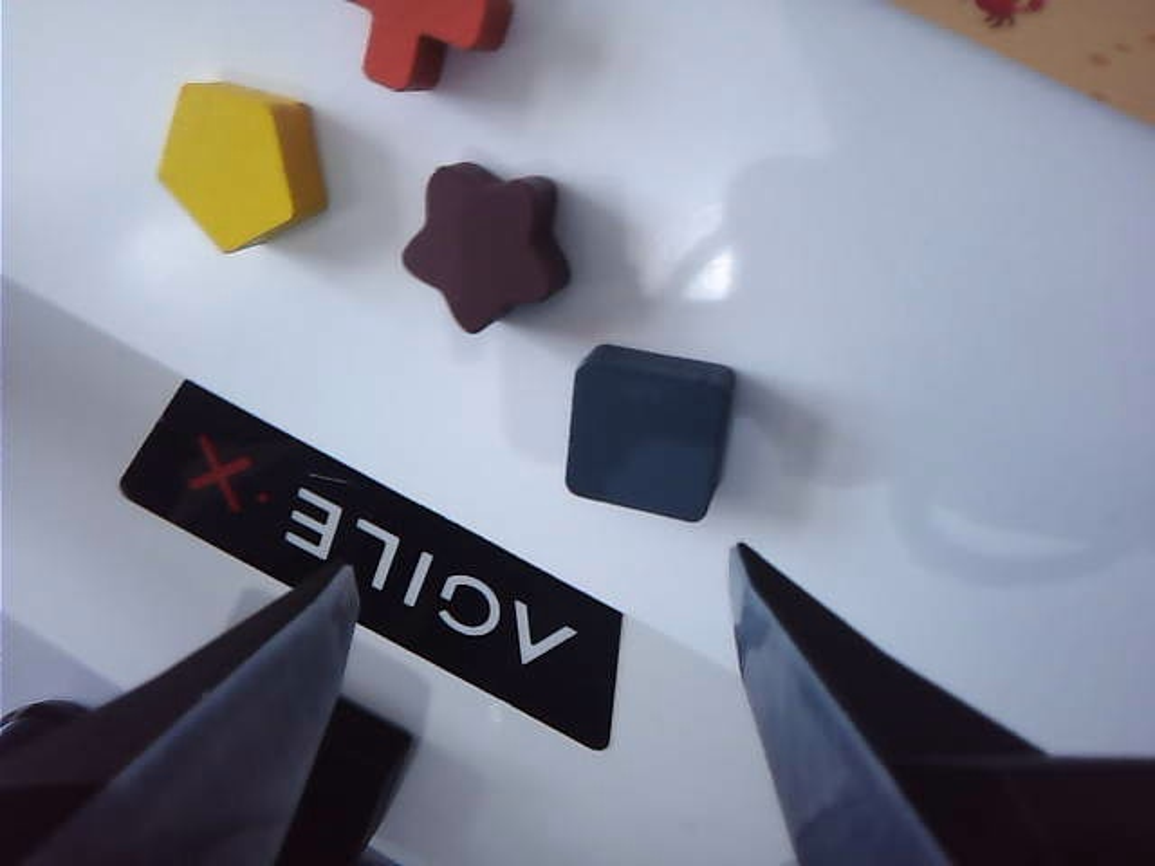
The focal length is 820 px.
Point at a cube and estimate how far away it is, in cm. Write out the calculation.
Location: (650, 432)
Edges: (571, 418), (727, 447)
Span in pixels = √((727 − 571)² + (447 − 418)²) = 159 px
True span ≈ 3.2 cm
Distance from the camera = focal length × true span ÷ span in pixels = 820 × 3.2 ÷ 159 = 16.5 cm
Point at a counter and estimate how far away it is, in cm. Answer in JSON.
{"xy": [939, 325], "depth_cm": 15.1}
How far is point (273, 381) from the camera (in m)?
0.203
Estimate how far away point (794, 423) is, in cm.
16.7
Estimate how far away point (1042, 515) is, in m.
0.160
